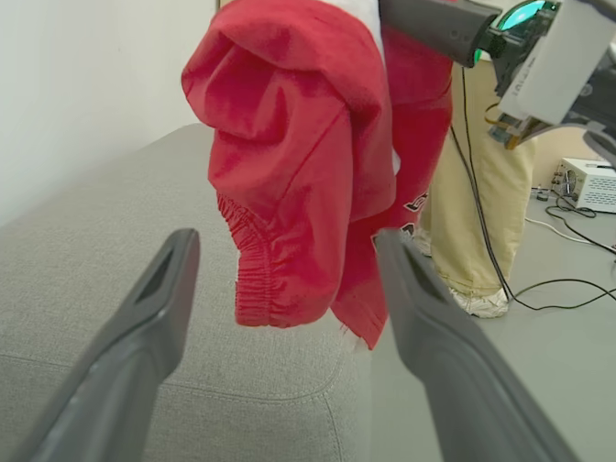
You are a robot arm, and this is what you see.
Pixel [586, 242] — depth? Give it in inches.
I'd say 65.6 inches.
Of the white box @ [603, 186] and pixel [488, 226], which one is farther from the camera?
The white box @ [603, 186], it's more distant.
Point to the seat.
[78, 302]
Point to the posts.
I don't see any posts in this image.
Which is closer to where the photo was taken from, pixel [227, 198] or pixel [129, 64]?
Pixel [227, 198], it seems.
